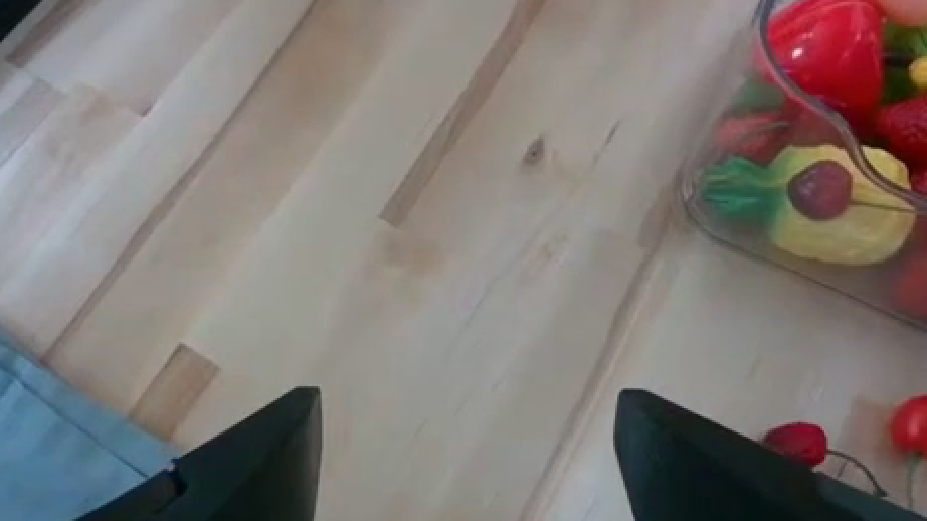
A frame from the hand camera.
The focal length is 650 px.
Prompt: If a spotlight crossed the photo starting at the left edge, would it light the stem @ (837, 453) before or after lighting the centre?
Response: after

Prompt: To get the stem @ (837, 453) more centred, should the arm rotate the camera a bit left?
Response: no

